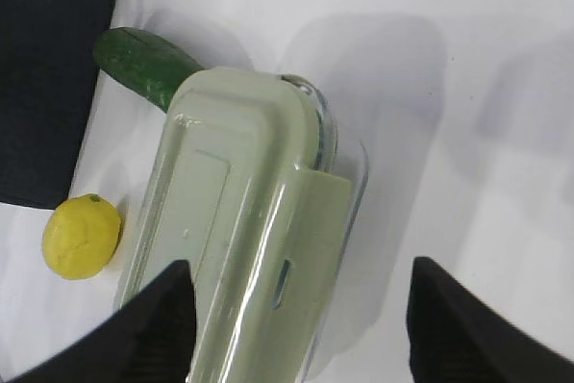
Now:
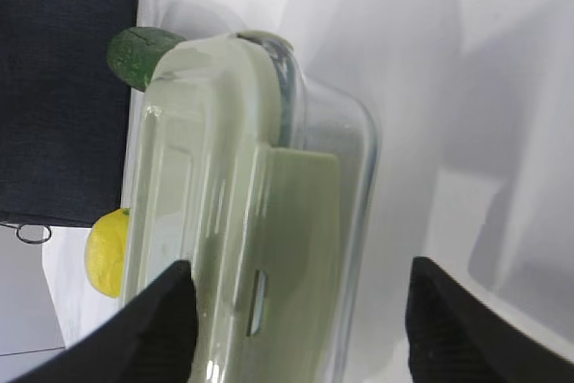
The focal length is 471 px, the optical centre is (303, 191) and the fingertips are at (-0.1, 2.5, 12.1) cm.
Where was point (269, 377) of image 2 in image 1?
[279, 341]
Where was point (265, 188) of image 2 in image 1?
[301, 200]
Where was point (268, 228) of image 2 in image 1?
[299, 229]
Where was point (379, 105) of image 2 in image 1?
[369, 141]
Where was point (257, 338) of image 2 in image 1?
[277, 309]
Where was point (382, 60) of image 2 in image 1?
[376, 108]
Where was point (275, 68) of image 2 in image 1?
[316, 110]
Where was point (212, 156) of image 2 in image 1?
[255, 169]
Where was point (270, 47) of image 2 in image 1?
[307, 91]
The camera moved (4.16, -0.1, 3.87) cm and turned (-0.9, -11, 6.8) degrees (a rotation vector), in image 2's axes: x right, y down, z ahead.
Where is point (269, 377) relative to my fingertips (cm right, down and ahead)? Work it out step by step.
Same point in image 1: (279, 341)
Lens distortion: small
With the camera's turn undone = (279, 341) rotated by (0.9, 11, -6.8) degrees = (387, 331)
Parallax in x = 387 − 269 = 118 px
Pixels from centre = 387 − 303 = 84 px
Depth = (focal length × move right − pixels from centre × move ahead) ÷ parallax = (471 × 4.16 − 84 × 3.87) ÷ 118 = (1959.36 − 325.08) ÷ 118 = 1634.28 ÷ 118 = 13.8 cm
Right of the camera = (x − centre x) × depth ÷ focal length = (269 − 303) × 13.8 ÷ 471 = -1.0 cm
Down from the camera = (y − centre y) × depth ÷ focal length = (377 − 191) × 13.8 ÷ 471 = 5.4 cm
From the fingertips = (right, down, depth) − fingertips = (-1.0, 5.4, 13.8) − (-0.1, 2.5, 12.1) = (-0.9, 2.9, 1.7) cm
Would closing now pinch that exact spot? no
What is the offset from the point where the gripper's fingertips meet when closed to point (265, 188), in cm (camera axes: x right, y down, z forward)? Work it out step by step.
Same point in image 1: (301, 200)
Lens distortion: small
With the camera's turn undone = (301, 200) rotated by (0.9, 11, -6.8) degrees = (393, 187)
Parallax in x = 393 − 265 = 128 px
Pixels from centre = 393 − 303 = 90 px
Depth = (focal length × move right − pixels from centre × move ahead) ÷ parallax = (471 × 4.16 − 90 × 3.87) ÷ 128 = (1959.36 − 348.3) ÷ 128 = 1611.06 ÷ 128 = 12.6 cm
Right of the camera = (x − centre x) × depth ÷ focal length = (265 − 303) × 12.6 ÷ 471 = -1.0 cm
Down from the camera = (y − centre y) × depth ÷ focal length = (188 − 191) × 12.6 ÷ 471 = -0.1 cm
From the fingertips = (right, down, depth) − fingertips = (-1.0, -0.1, 12.6) − (-0.1, 2.5, 12.1) = (-0.9, -2.6, 0.5) cm
Would closing now pinch that exact spot? no
